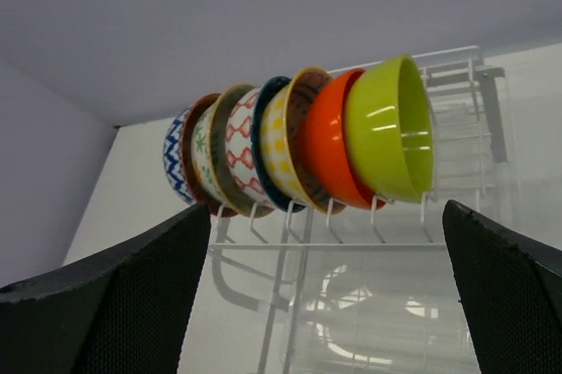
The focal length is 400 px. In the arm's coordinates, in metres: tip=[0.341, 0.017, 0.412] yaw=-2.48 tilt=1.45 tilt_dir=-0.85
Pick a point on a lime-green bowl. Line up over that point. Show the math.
Lime-green bowl: pixel (388, 133)
Spot straight below the gripper: (477, 331)
Offset right in the image ≈ 0.003 m
Offset up in the image ≈ 0.079 m
Image right, in the arm's axes = (cos(yaw), sin(yaw)) = (cos(-2.48), sin(-2.48)) = (-0.789, -0.614)
Image up, in the arm's axes = (-sin(yaw), cos(yaw)) = (0.614, -0.789)
Move = offset right × image right + offset up × image up = 0.003 × (-0.789, -0.614) + 0.079 × (0.614, -0.789) = (0.046, -0.064) m
New position = tip + move = (0.341, 0.017) + (0.046, -0.064) = (0.387, -0.047) m
Distance to move = √(0.046² + (-0.064)²) = 0.079 m
Lined up to begin with (within 0.02 m)? 0.079 ≥ 0.02, so no
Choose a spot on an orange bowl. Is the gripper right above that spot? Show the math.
Orange bowl: pixel (321, 143)
Spot straight below the gripper: (477, 331)
Offset right in the image ≈ -0.048 m
Offset up in the image ≈ 0.088 m
Image right, in the arm's axes = (cos(yaw), sin(yaw)) = (cos(-2.48), sin(-2.48)) = (-0.789, -0.614)
Image up, in the arm's axes = (-sin(yaw), cos(yaw)) = (0.614, -0.789)
Move = offset right × image right + offset up × image up = -0.048 × (-0.789, -0.614) + 0.088 × (0.614, -0.789) = (0.092, -0.040) m
New position = tip + move = (0.341, 0.017) + (0.092, -0.040) = (0.433, -0.023) m
Distance to move = √(0.092² + (-0.040)²) = 0.100 m
Lined up (within 0.02 m)? 0.100 ≥ 0.02, so no
